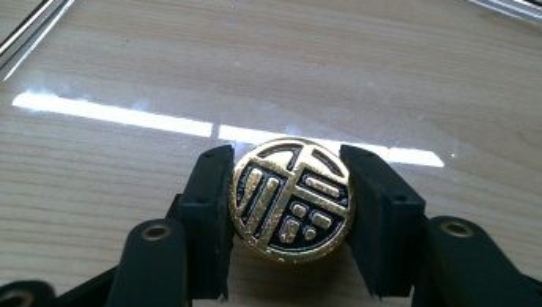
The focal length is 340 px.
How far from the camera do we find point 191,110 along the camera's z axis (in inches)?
5.00

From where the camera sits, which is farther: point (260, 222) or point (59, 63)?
point (59, 63)

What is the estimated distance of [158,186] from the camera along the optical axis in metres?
0.116

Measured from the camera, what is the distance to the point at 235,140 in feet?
0.407

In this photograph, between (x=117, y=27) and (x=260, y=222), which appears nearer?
(x=260, y=222)

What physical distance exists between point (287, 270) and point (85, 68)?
0.107 m

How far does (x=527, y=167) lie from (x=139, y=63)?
0.494ft

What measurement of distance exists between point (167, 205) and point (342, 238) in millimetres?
61

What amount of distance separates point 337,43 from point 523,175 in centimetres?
8.4

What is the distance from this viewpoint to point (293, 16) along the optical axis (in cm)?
14.5

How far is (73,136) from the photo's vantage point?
121 mm

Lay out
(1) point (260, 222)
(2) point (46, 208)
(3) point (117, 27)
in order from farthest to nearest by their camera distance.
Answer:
(3) point (117, 27) → (2) point (46, 208) → (1) point (260, 222)

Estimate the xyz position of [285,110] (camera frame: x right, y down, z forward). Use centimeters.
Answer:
(0.6, -1.6, 12.9)

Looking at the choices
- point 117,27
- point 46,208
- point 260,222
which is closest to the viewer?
point 260,222

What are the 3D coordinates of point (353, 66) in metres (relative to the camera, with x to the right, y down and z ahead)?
(0.033, -0.035, 0.138)

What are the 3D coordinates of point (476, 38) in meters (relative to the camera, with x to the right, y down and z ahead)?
(0.087, -0.049, 0.146)

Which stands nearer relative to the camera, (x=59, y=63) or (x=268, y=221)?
(x=268, y=221)

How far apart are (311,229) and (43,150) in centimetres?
9.9

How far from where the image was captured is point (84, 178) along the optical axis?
0.380 ft

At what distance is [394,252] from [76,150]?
10.8 cm

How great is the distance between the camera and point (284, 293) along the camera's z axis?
0.350 feet

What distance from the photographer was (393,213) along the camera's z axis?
0.231 ft

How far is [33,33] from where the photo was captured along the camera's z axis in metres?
0.135
